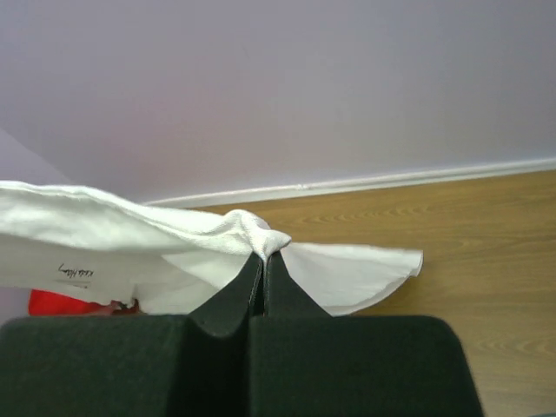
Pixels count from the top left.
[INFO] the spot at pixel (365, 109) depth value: 57.2 cm
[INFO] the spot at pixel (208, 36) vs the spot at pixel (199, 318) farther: the spot at pixel (208, 36)
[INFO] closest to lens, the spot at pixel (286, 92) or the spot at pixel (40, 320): the spot at pixel (40, 320)
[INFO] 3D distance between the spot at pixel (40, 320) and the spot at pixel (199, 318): 4.5 cm
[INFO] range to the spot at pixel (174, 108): 64.6 cm
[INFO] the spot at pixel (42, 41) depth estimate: 56.7 cm
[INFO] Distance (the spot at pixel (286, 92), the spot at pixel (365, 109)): 13.6 cm
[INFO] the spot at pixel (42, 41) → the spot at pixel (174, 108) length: 23.2 cm
